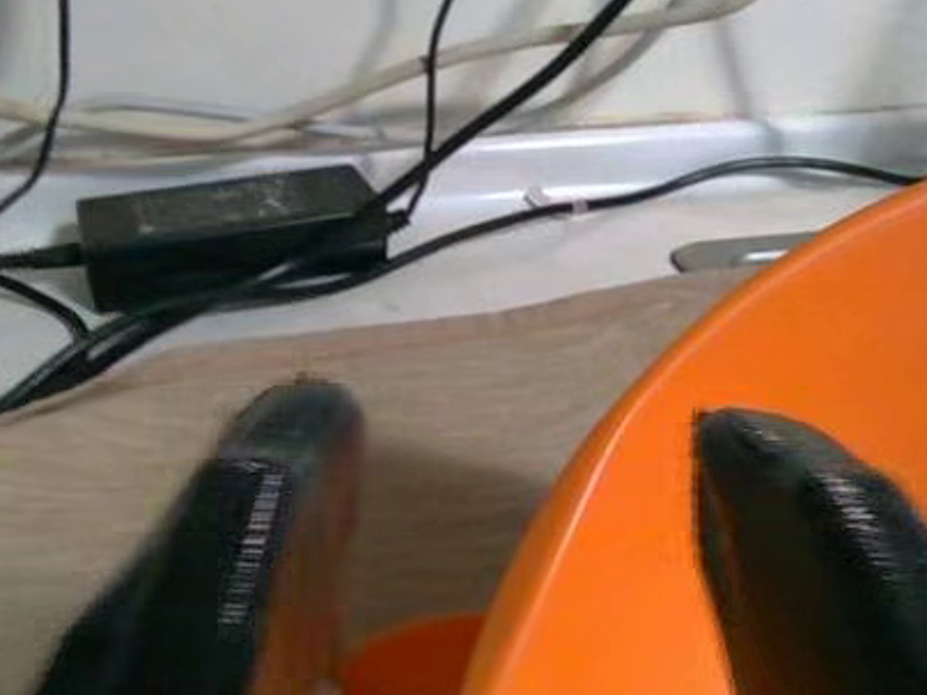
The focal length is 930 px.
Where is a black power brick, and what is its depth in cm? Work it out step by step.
Pixel: (187, 239)
Opposite edges: (81, 258), (388, 214)
Size in the image = sqrt((388 - 81)^2 + (258 - 214)^2) = 310 px
Real size: about 13.6 cm
Depth = focal length * real size / size in the image = 930 * 13.6 / 310 = 40.8 cm
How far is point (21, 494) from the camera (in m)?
0.296
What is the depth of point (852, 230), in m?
0.169
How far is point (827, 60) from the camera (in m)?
0.516
